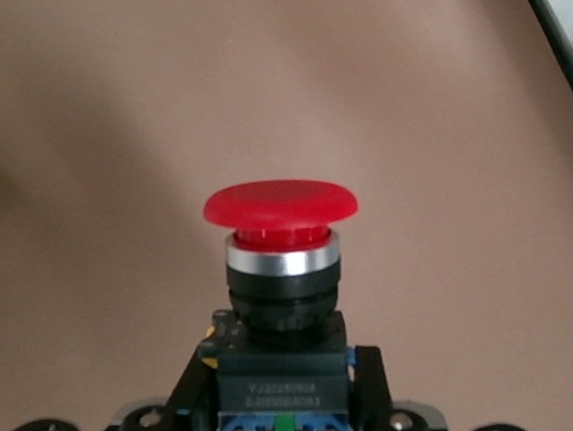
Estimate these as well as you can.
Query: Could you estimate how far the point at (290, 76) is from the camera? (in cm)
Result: 49.0
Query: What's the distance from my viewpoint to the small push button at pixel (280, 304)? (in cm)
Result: 13.4
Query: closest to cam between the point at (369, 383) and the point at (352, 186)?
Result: point at (369, 383)
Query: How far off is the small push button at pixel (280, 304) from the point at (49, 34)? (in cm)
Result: 42.0
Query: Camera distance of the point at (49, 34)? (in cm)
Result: 46.3
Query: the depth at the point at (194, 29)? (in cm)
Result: 47.6
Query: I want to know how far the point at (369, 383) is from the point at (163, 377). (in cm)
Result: 39.7
